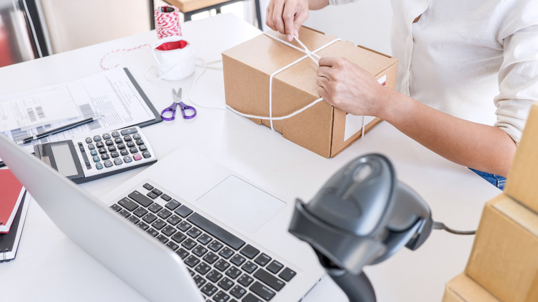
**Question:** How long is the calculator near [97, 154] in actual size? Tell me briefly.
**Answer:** Around 0.168 m, longest side.

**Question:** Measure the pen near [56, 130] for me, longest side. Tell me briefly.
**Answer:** 0.142 m or so.

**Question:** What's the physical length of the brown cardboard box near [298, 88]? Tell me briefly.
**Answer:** Somewhere around 0.248 m.

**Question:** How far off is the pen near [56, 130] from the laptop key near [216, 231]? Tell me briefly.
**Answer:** ~0.345 m

